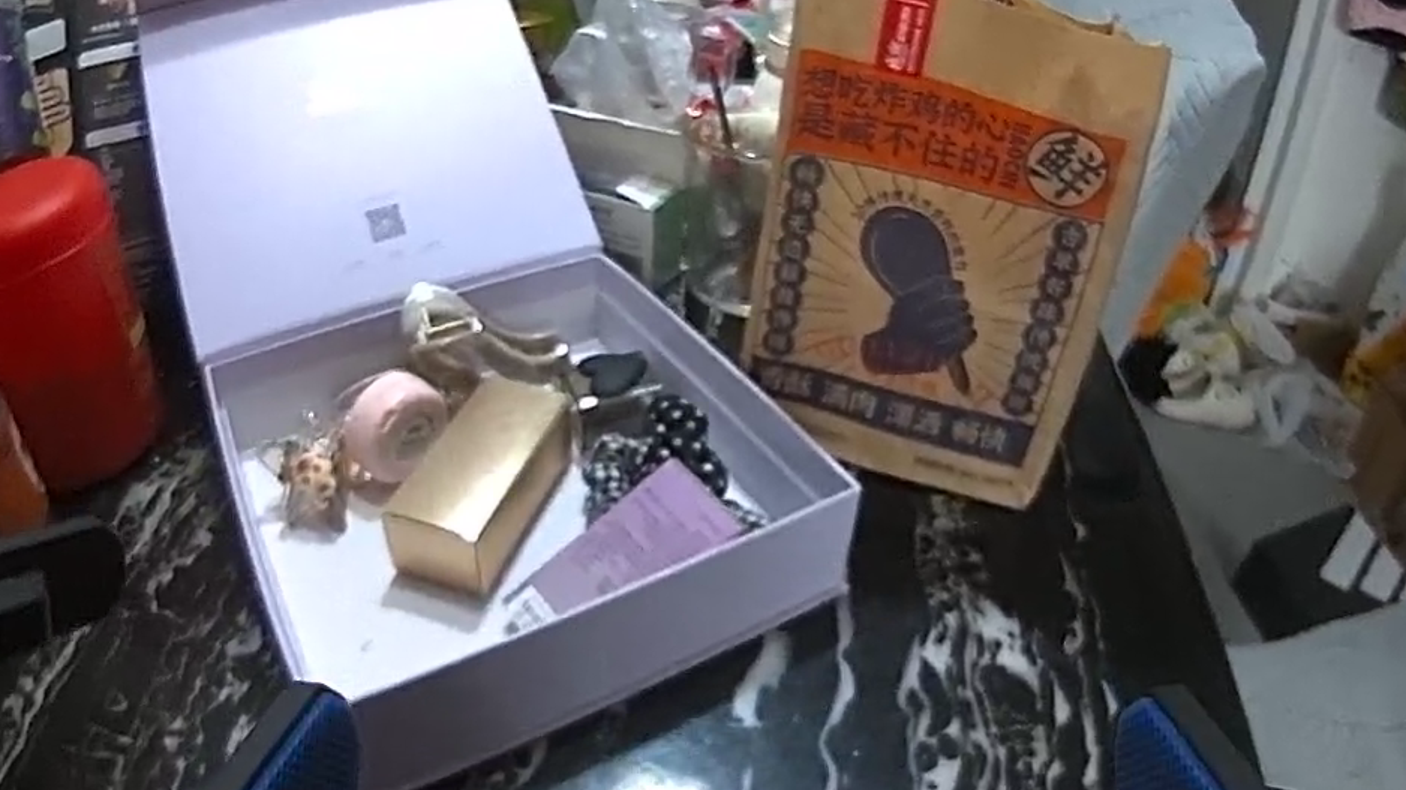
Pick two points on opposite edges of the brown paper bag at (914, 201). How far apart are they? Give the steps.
True size ≈ 14.9 cm
Opposite edges: (776, 164), (1117, 256)
Size in pixels = √((1117 − 776)² + (256 − 164)²) = 353 px
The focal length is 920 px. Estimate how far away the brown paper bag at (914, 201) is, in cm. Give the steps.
Depth = focal length × true size / size in pixels = 920 × 14.9 / 353 = 38.8 cm
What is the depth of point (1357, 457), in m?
1.61
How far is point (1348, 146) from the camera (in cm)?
167.1
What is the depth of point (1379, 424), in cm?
155.5
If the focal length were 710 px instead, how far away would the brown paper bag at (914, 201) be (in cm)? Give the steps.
Depth = focal length × true size / size in pixels = 710 × 14.9 / 353 = 30.0 cm
